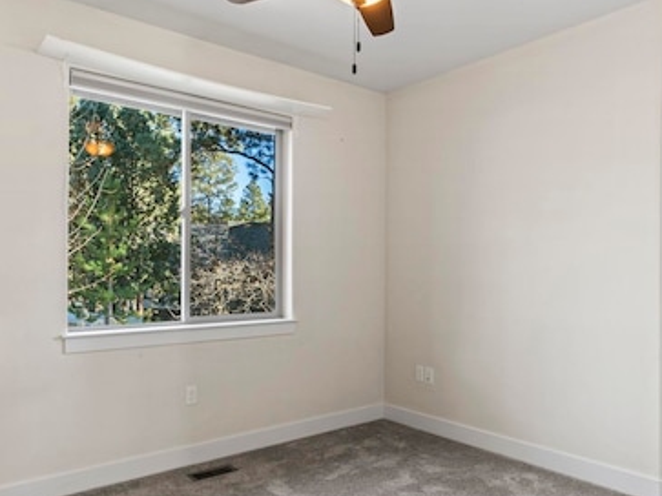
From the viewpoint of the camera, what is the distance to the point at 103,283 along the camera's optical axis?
3.24 metres

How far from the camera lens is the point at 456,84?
3941mm

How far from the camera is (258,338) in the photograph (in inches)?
147

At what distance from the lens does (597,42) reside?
3.15 meters

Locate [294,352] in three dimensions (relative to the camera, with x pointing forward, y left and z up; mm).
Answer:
(3898, 253, -746)

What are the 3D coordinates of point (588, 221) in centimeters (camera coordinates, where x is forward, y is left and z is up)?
(317, -149, 15)

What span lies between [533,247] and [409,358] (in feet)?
4.43

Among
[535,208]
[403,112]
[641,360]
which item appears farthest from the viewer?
[403,112]

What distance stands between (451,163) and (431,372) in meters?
1.54

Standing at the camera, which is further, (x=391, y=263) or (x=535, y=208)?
(x=391, y=263)

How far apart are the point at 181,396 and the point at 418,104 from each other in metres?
2.68

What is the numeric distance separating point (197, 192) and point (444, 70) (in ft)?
6.29

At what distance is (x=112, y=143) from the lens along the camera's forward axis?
3.28m

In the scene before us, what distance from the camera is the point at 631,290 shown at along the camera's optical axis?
2949mm

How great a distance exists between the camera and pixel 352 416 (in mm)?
4187

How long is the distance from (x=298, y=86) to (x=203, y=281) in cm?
152

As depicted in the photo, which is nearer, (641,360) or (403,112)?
(641,360)

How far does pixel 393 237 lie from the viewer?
4.44 m

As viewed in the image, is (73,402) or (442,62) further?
(442,62)

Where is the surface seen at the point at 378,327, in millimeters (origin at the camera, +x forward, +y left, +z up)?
(4431, -387, -645)

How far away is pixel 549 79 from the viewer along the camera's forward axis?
3.38 meters

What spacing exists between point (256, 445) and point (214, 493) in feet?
2.33

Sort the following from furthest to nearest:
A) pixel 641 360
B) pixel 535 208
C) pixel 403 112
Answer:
pixel 403 112 > pixel 535 208 > pixel 641 360
